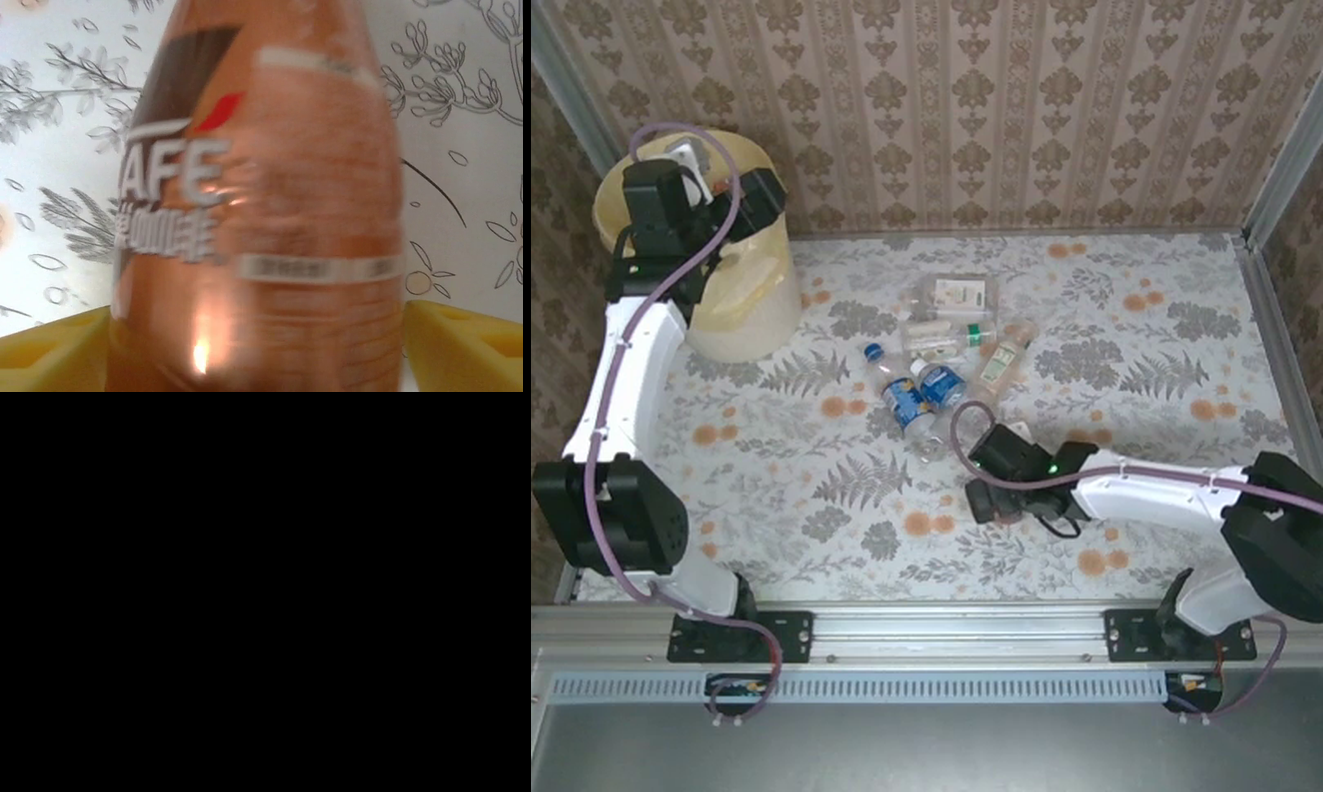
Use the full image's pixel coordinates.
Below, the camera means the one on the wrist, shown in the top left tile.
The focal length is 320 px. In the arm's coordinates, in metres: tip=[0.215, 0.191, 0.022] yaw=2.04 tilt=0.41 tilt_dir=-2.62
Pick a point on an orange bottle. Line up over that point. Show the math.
Orange bottle: pixel (269, 205)
Spot straight below the gripper: (267, 317)
Gap right in the image ≈ 0.001 m
Gap up in the image ≈ 0.034 m
Image right, in the arm's axes = (cos(yaw), sin(yaw)) = (cos(2.04), sin(2.04)) = (-0.452, 0.892)
Image up, in the arm's axes = (-sin(yaw), cos(yaw)) = (-0.892, -0.452)
Move = gap right · image right + gap up · image up = 0.001 · (-0.452, 0.892) + 0.034 · (-0.892, -0.452) = (-0.031, -0.014) m
New position = tip + move = (0.215, 0.191) + (-0.031, -0.014) = (0.184, 0.177) m
Distance to move = √((-0.031)² + (-0.014)²) = 0.034 m
Lined up already (within 0.02 m)? 0.034 ≥ 0.02, so no
